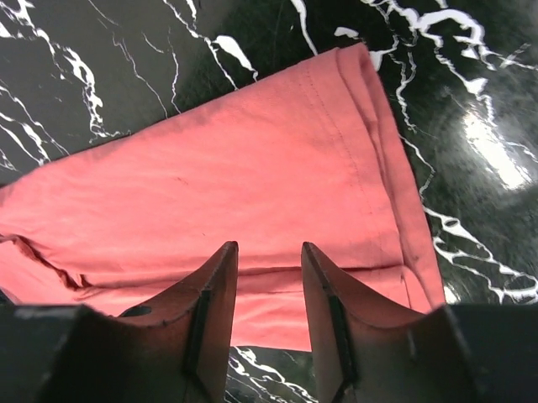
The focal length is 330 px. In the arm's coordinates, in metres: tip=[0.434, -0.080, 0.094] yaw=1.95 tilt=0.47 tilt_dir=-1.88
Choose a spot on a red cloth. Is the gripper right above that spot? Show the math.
Red cloth: pixel (292, 159)
Spot straight below the gripper: (314, 172)
Offset right in the image ≈ -0.014 m
Offset up in the image ≈ 0.007 m
Image right, in the arm's axes = (cos(yaw), sin(yaw)) = (cos(1.95), sin(1.95)) = (-0.370, 0.929)
Image up, in the arm's axes = (-sin(yaw), cos(yaw)) = (-0.929, -0.370)
Move = offset right × image right + offset up × image up = -0.014 × (-0.370, 0.929) + 0.007 × (-0.929, -0.370) = (-0.001, -0.016) m
New position = tip + move = (0.434, -0.080) + (-0.001, -0.016) = (0.433, -0.096) m
Distance to move = √((-0.001)² + (-0.016)²) = 0.016 m
Lined up (within 0.02 m)? 0.016 < 0.02, so yes
